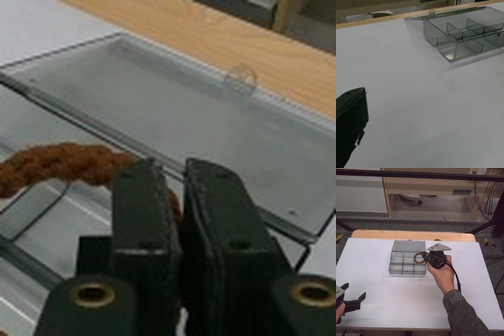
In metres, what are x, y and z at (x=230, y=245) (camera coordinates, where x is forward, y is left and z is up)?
(0.077, -0.008, -0.011)

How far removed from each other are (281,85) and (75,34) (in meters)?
0.15

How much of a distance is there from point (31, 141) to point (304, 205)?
0.456 ft

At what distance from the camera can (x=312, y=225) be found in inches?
9.24

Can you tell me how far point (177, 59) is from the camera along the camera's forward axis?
364 millimetres

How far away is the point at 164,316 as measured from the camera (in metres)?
0.07

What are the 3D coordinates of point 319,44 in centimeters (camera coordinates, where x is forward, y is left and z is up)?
(156.5, -41.4, 34.1)

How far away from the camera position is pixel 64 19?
397 millimetres

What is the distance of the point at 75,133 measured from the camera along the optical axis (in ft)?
0.87

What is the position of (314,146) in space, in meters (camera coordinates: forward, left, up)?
(0.317, -0.081, 0.012)

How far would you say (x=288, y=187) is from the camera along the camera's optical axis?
0.28 m

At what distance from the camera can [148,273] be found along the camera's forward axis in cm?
7.4

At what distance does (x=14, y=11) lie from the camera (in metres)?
0.40

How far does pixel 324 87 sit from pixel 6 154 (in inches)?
8.97

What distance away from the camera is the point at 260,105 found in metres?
0.34
